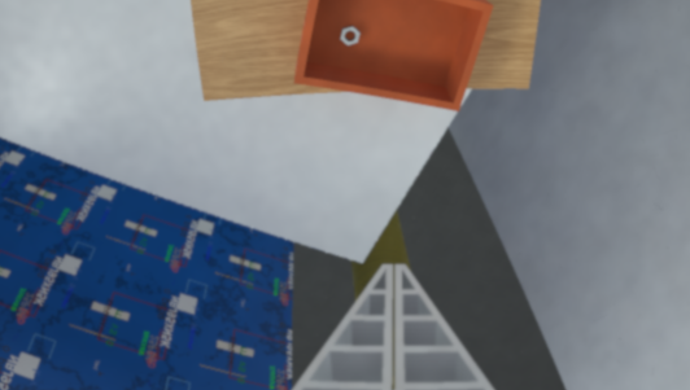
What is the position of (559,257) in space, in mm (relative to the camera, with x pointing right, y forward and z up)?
(256, 584, -75)

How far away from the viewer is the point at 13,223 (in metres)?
0.619

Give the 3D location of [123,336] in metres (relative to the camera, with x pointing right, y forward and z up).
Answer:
(-0.269, 0.578, -0.167)

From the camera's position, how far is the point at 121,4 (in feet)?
1.165

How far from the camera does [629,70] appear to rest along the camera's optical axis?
56.0cm

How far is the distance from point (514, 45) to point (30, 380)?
1.891 ft

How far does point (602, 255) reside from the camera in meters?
0.517

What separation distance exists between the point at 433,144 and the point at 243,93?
16.4cm

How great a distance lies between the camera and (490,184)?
0.788m

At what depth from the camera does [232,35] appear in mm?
375

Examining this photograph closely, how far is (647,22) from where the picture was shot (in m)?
0.548

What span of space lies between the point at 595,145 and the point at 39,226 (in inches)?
29.06

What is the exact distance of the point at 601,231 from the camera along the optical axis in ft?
1.743
